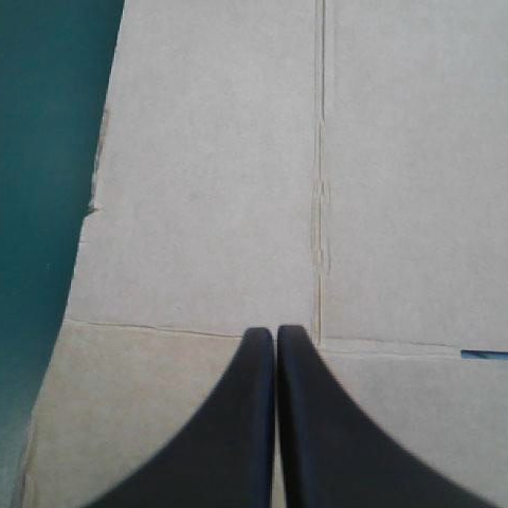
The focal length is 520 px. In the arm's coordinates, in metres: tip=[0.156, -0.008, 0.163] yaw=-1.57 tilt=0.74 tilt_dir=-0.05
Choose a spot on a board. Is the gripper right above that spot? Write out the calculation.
Board: pixel (413, 191)
Going straight down, the gripper lands at: (266, 396)
Gap right in the picture ≈ 0.070 m
Gap up in the picture ≈ 0.090 m
Picture right, in the arm's axes = (cos(yaw), sin(yaw)) = (cos(-1.57), sin(-1.57)) = (0.001, -1.000)
Picture up, in the arm's axes = (-sin(yaw), cos(yaw)) = (1.000, 0.001)
Move = gap right * picture right + gap up * picture up = 0.070 * (0.001, -1.000) + 0.090 * (1.000, 0.001) = (0.090, -0.070) m
Goal = tip + move = (0.156, -0.008) + (0.090, -0.070) = (0.246, -0.078) m
Length of the move = sqrt(0.090^2 + (-0.070)^2) = 0.114 m
Lined up (within 0.02 m)? 0.114 >= 0.02, so no
